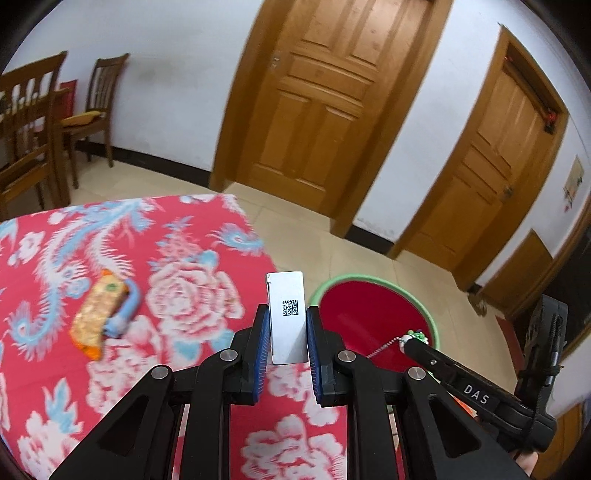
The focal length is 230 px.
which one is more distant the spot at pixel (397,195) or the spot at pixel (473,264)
the spot at pixel (473,264)
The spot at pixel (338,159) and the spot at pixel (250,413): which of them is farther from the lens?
the spot at pixel (338,159)
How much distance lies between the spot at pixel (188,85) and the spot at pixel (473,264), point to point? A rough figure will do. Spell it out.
two hundred fifty-six centimetres
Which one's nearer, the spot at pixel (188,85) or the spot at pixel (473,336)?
the spot at pixel (188,85)
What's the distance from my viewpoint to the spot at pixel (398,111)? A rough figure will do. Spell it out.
ninety-seven centimetres
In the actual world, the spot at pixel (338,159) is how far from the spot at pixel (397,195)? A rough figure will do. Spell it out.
forty-six centimetres
